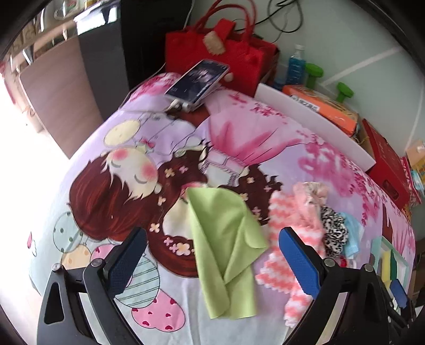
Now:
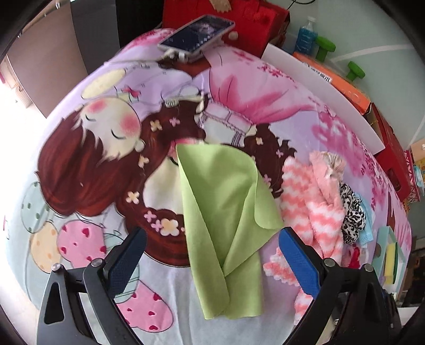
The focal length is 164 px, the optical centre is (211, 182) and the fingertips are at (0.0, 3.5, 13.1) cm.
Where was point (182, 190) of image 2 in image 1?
[191, 222]
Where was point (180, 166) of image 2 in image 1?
[189, 204]
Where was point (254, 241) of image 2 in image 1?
[247, 258]
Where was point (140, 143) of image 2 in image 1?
[157, 186]
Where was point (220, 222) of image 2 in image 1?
[220, 244]
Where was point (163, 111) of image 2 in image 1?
[174, 160]
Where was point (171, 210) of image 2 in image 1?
[184, 237]
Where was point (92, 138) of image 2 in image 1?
[119, 181]
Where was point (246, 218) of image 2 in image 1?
[240, 240]
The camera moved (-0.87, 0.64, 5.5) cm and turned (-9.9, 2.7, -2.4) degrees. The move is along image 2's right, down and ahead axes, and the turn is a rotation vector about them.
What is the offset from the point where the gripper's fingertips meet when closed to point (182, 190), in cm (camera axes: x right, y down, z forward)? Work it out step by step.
In image 1: (191, 222)
Lens distortion: small
Corrected for the turn = (191, 222) rotated by (9.9, -2.7, 2.4) degrees = (183, 192)
Disparity in y = 192 - 190 = 2 px, too small to triangulate
Depth by eye ≈ 14.2 cm
Right of the camera = (x - centre x) * depth / focal length = (182 - 211) * 14.2 / 164 = -2.5 cm
Down from the camera = (y - centre y) * depth / focal length = (190 - 182) * 14.2 / 164 = 0.7 cm
From the fingertips = (right, down, depth) - fingertips = (-2.5, 0.7, 14.2) - (0.0, 3.5, 13.1) = (-2.5, -2.8, 1.1) cm
Is that point where the fingertips would close? no
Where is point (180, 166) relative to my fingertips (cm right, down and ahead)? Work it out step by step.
In image 1: (189, 204)
Lens distortion: small
Corrected for the turn = (189, 204) rotated by (9.9, -2.7, 2.4) degrees = (181, 174)
Disparity in y = 174 - 166 = 8 px, too small to triangulate
Depth by eye ≈ 14.4 cm
Right of the camera = (x - centre x) * depth / focal length = (180 - 211) * 14.4 / 164 = -2.7 cm
Down from the camera = (y - centre y) * depth / focal length = (166 - 182) * 14.4 / 164 = -1.4 cm
From the fingertips = (right, down, depth) - fingertips = (-2.7, -1.4, 14.4) - (0.0, 3.5, 13.1) = (-2.7, -4.9, 1.3) cm
Is that point where the fingertips would close? no
